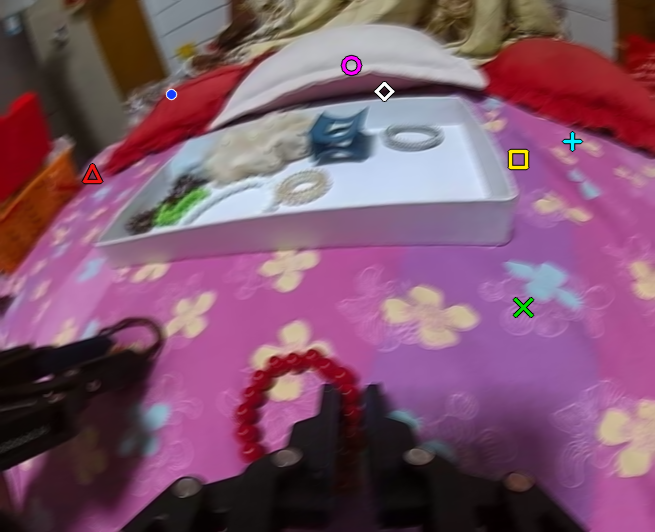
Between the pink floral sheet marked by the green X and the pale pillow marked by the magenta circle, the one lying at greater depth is the pale pillow.
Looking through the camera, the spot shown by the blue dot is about 56.8cm away.
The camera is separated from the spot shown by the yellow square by 23.6cm.
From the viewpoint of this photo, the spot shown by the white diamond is 45.1cm away.
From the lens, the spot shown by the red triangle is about 63.1cm away.
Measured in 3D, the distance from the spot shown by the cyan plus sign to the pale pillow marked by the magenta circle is 30.6cm.
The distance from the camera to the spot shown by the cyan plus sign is 25.6cm.
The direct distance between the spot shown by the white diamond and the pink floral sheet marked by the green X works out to 43.4cm.
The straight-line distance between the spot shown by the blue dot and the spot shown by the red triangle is 29.1cm.
